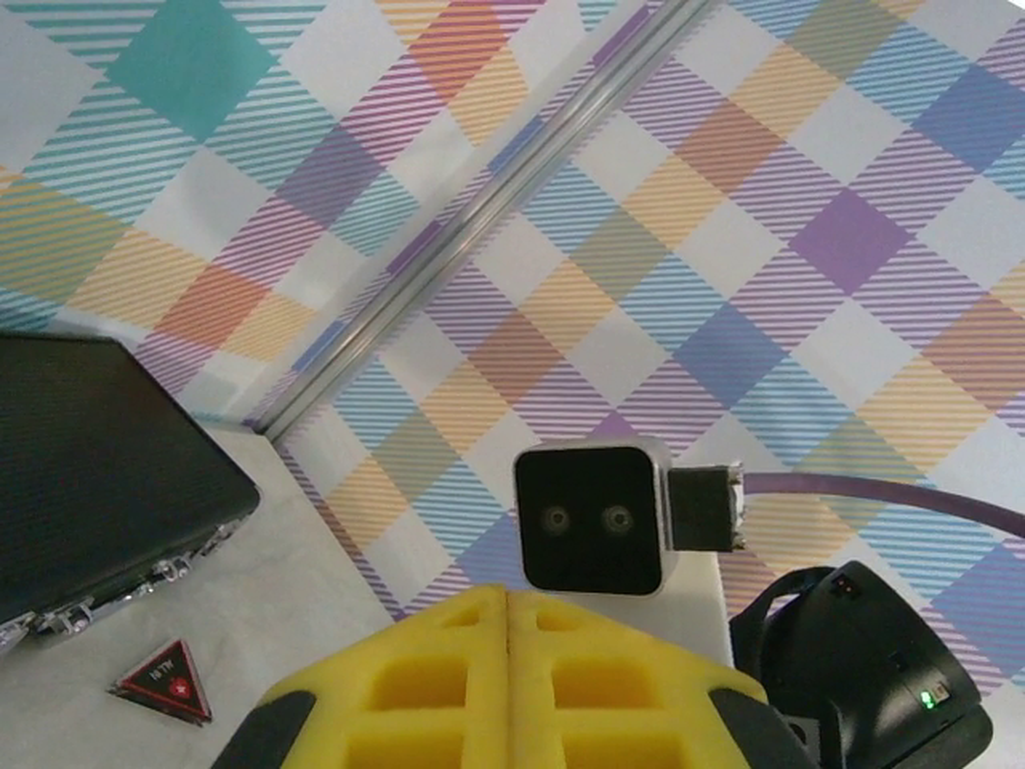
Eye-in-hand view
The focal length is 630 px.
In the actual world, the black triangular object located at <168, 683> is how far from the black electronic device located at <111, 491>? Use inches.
5.2

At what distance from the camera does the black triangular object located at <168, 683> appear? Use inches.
16.0

